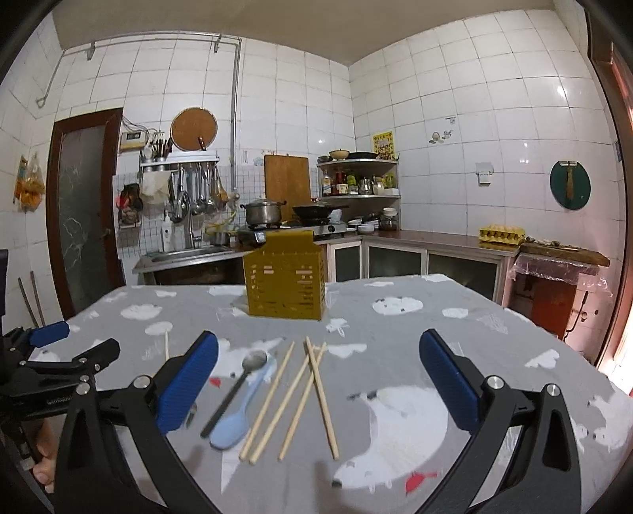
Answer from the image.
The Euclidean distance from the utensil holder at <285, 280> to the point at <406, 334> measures 24.2 cm.
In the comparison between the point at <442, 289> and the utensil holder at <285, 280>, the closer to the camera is the utensil holder at <285, 280>.
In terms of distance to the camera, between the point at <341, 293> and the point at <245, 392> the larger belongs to the point at <341, 293>.
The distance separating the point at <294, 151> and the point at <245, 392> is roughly 209.5 cm.
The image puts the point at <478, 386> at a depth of 6.1 cm.
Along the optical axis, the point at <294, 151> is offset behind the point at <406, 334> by 163.7 cm.
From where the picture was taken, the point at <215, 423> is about 20.0 cm away.
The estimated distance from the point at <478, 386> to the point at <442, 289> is 57.9 cm.
